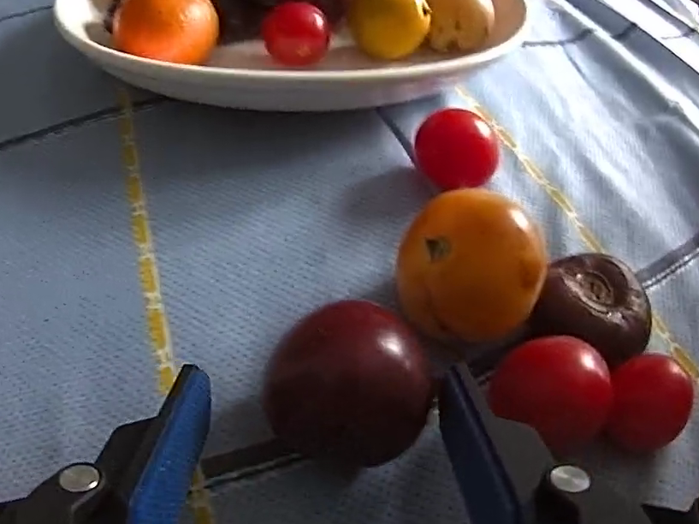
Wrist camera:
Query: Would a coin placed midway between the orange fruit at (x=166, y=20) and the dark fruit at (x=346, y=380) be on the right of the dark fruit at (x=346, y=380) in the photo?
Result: no
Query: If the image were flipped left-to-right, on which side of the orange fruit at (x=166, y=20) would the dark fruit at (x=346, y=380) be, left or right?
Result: left
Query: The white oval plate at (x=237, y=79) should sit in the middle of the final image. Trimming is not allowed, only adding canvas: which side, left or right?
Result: left
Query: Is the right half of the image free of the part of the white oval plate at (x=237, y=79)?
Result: yes
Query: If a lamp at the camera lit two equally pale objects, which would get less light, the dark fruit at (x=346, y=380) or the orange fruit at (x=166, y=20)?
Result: the orange fruit
